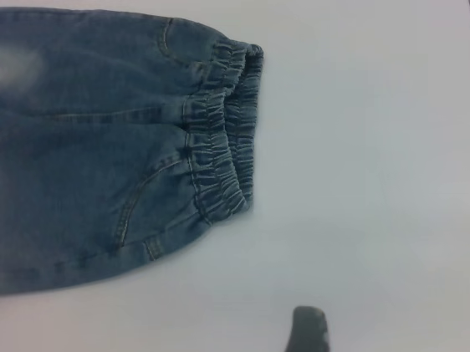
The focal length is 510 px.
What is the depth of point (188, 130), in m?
0.53
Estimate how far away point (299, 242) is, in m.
0.48
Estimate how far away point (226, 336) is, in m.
0.44
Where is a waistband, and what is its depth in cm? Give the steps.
Position in the image: (220, 113)
Endpoints: (186, 128), (254, 133)
Apparent span = √((254 − 186)² + (133 − 128)²) = 68 px
Actual span ≈ 7.1 cm
Distance from the camera = focal length × actual span ÷ apparent span = 510 × 7.1 ÷ 68 = 53.2 cm
